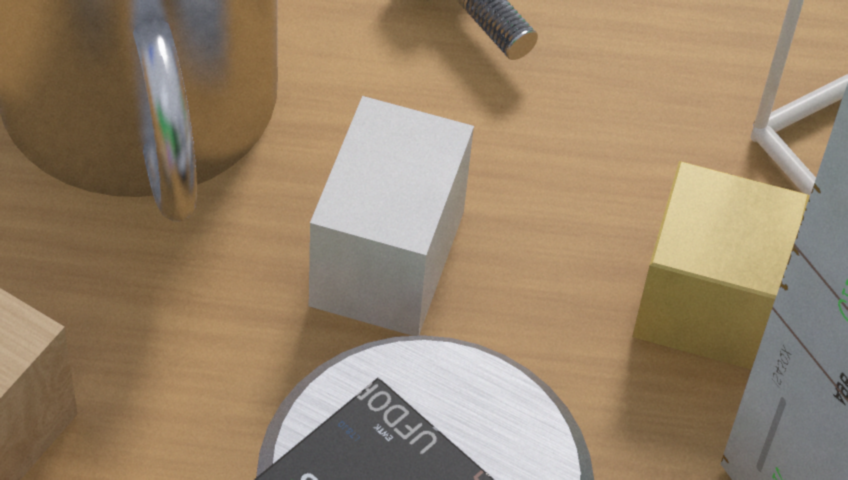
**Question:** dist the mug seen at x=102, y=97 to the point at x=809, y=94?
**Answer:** 0.213m

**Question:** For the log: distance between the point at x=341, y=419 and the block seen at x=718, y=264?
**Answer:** 0.211m

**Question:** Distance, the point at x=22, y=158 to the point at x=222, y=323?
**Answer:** 0.083m

